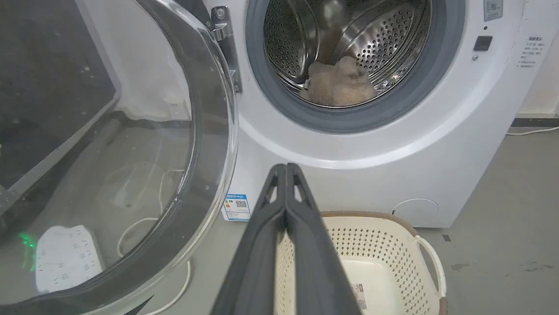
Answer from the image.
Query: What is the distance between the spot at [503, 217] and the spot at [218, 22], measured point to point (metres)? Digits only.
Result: 0.884
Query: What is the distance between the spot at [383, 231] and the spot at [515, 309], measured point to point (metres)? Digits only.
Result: 0.327
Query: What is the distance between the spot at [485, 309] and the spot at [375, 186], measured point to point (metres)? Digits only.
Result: 0.355
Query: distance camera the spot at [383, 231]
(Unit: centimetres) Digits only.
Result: 53.2
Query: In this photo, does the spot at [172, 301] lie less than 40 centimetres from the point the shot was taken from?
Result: no
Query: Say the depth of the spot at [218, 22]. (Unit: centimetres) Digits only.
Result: 38.6
